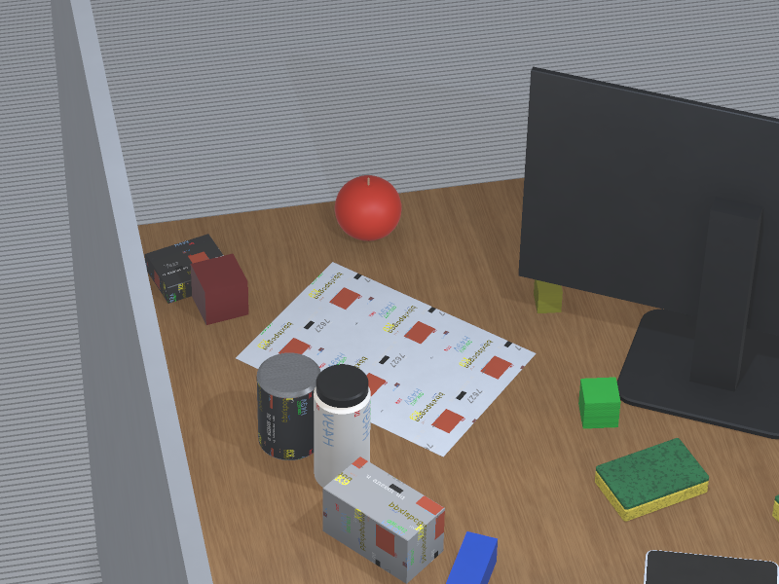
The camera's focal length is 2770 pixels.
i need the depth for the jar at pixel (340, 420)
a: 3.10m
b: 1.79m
a
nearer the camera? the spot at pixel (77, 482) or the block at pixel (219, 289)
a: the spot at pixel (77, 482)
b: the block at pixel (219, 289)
b
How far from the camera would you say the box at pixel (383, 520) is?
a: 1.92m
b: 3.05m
b
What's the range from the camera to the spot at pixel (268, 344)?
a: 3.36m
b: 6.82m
a
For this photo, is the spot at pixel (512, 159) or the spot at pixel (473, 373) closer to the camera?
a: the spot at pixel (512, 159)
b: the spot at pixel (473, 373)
b
